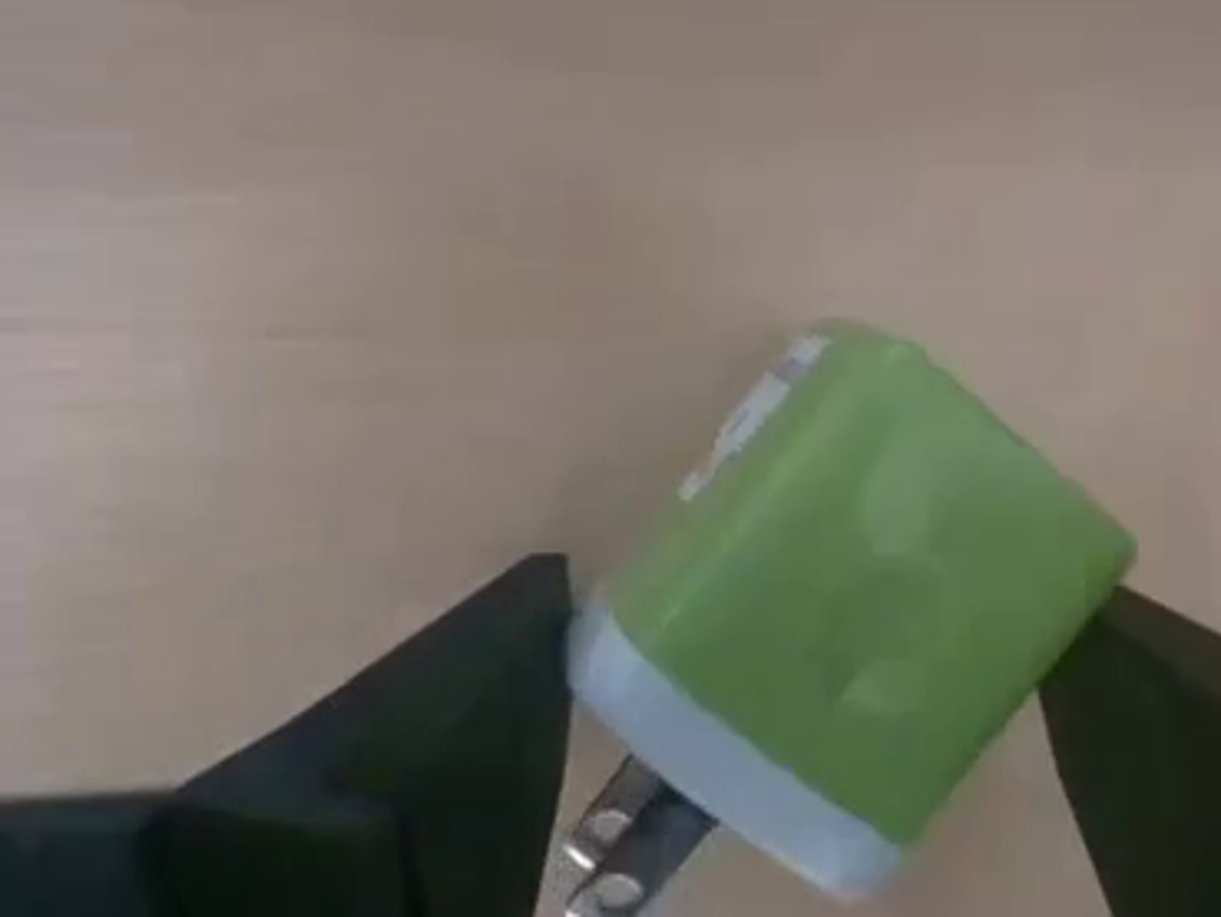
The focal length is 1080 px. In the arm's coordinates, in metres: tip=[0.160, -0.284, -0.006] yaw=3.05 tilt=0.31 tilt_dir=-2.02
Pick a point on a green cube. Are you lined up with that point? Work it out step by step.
Green cube: at (848, 574)
Where the gripper would land: (815, 641)
Gap right in the picture ~ -0.002 m
Gap up in the picture ~ 0.011 m
Picture right, in the arm's axes = (cos(yaw), sin(yaw)) = (cos(3.05), sin(3.05)) = (-0.996, 0.091)
Picture up, in the arm's axes = (-sin(yaw), cos(yaw)) = (-0.091, -0.996)
Move = gap right * picture right + gap up * picture up = -0.002 * (-0.996, 0.091) + 0.011 * (-0.091, -0.996) = (0.001, -0.011) m
Goal = tip + move = (0.160, -0.284) + (0.001, -0.011) = (0.161, -0.295) m
Length of the move = sqrt(0.001**2 + (-0.011)**2) = 0.011 m
Lined up (within 0.02 m)? 0.011 < 0.02, so yes
